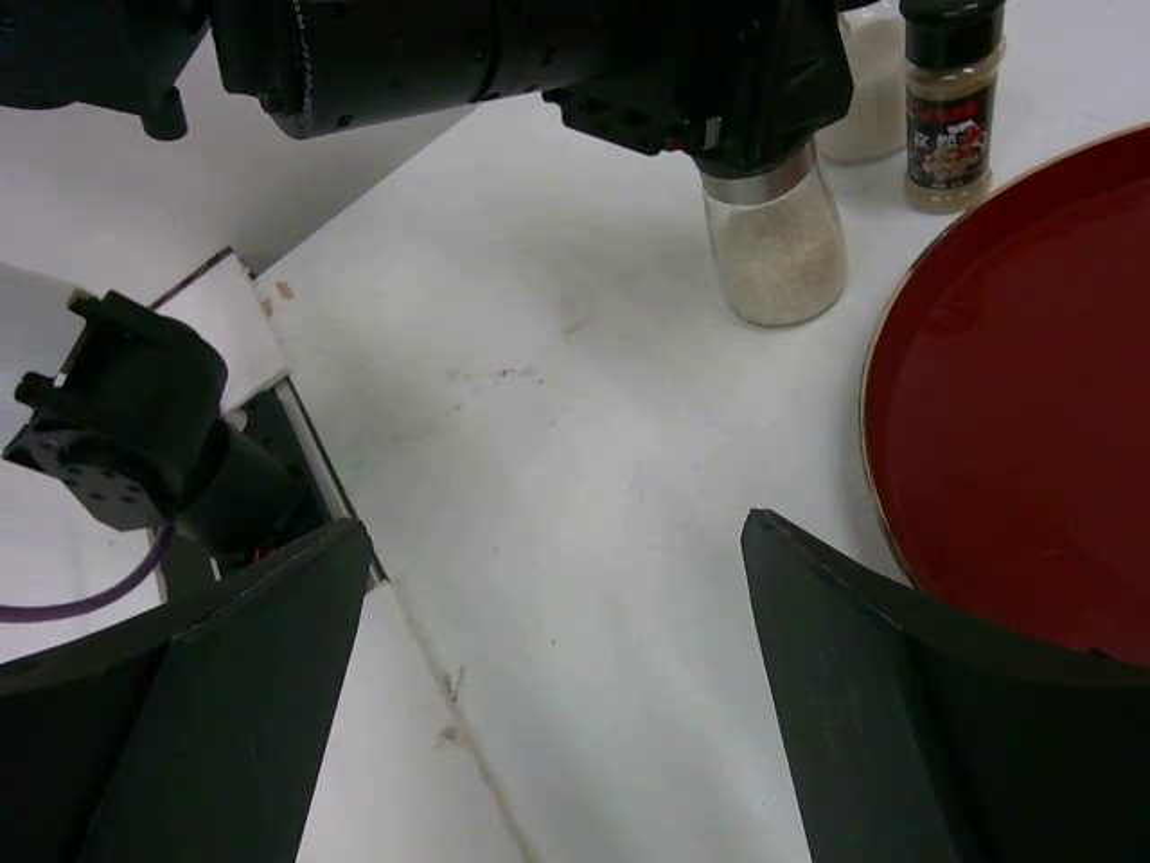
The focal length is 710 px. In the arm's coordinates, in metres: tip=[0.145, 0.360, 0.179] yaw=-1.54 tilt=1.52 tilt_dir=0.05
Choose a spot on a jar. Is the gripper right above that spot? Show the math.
Jar: at (773, 223)
Going straight down, the gripper lands at: (720, 720)
Error right in the image: about 0.063 m
Error up in the image: about 0.180 m
Image right, in the arm's axes = (cos(yaw), sin(yaw)) = (cos(-1.54), sin(-1.54)) = (0.031, -1.000)
Image up, in the arm's axes = (-sin(yaw), cos(yaw)) = (1.000, 0.031)
Move = error right * image right + error up * image up = 0.063 * (0.031, -1.000) + 0.180 * (1.000, 0.031) = (0.182, -0.057) m
Target = tip + move = (0.145, 0.360) + (0.182, -0.057) = (0.327, 0.303) m
Length of the move = sqrt(0.182^2 + (-0.057)^2) = 0.191 m
Lined up (within 0.02 m)? 0.191 >= 0.02, so no
